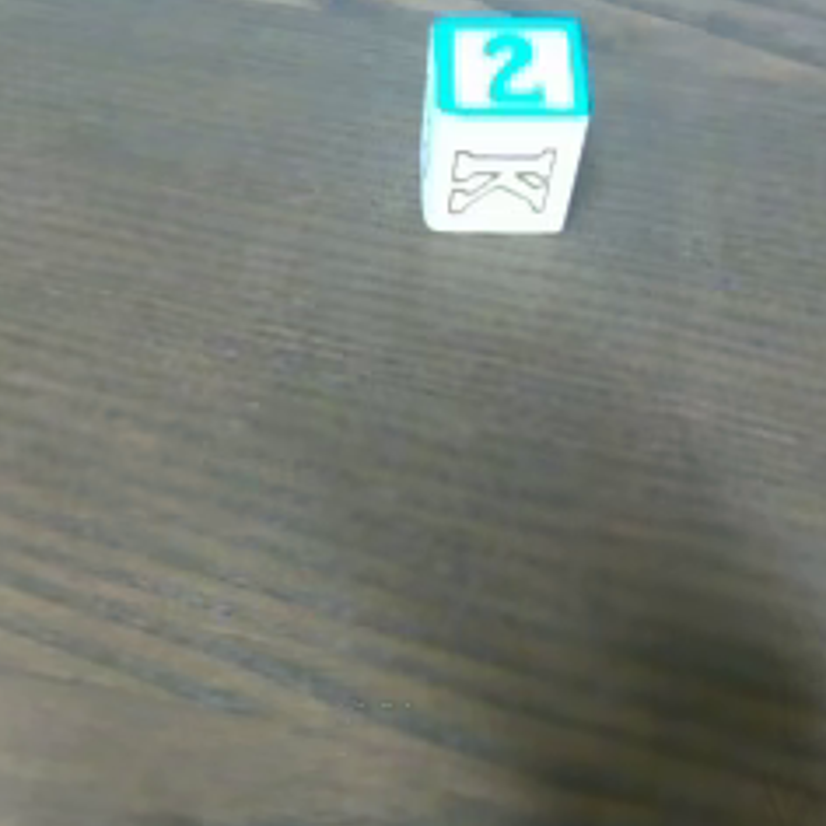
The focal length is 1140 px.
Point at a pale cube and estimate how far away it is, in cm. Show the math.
Position in the image: (505, 64)
Opposite edges: (425, 126), (586, 126)
Apparent size = 586 - 425 = 161 px
True size: about 3.0 cm
Distance from the camera = focal length * true size / apparent size = 1140 * 3.0 / 161 = 21.2 cm
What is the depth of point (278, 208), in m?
0.241
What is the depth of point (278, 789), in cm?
18.3
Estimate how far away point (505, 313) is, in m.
0.228
